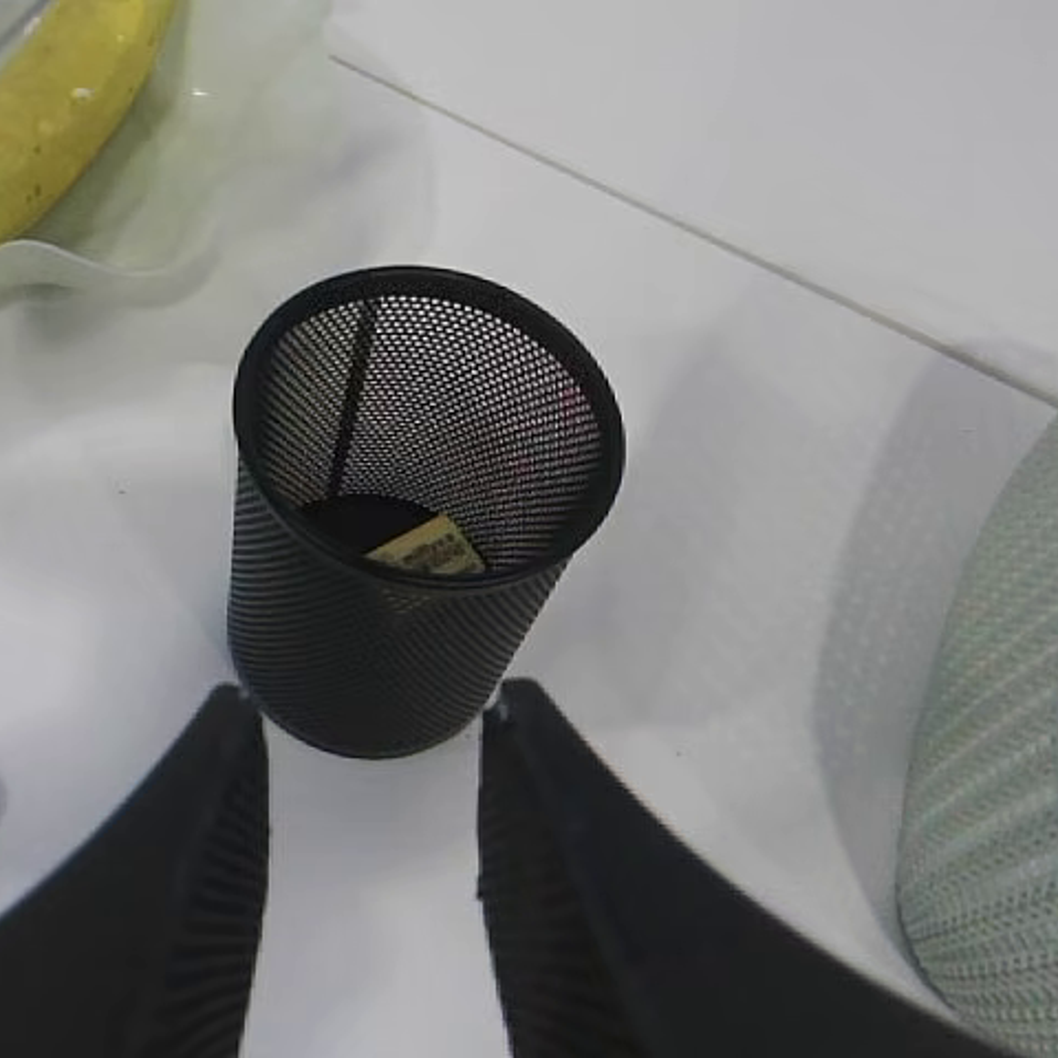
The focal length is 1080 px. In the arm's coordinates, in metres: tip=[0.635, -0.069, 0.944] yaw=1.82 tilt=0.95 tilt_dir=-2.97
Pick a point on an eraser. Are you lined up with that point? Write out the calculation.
Eraser: at (422, 545)
Spot straight below the gripper: (291, 926)
Gap right in the image ≈ 0.035 m
Gap up in the image ≈ 0.100 m
Image right, in the arm's axes = (cos(yaw), sin(yaw)) = (cos(1.82), sin(1.82)) = (-0.247, 0.969)
Image up, in the arm's axes = (-sin(yaw), cos(yaw)) = (-0.969, -0.247)
Move = gap right × image right + gap up × image up = 0.035 × (-0.247, 0.969) + 0.100 × (-0.969, -0.247) = (-0.106, 0.009) m
Target = tip + move = (0.635, -0.069) + (-0.106, 0.009) = (0.529, -0.060) m
Length of the move = √((-0.106)² + 0.009²) = 0.106 m
Lined up (within 0.02 m)? 0.106 ≥ 0.02, so no
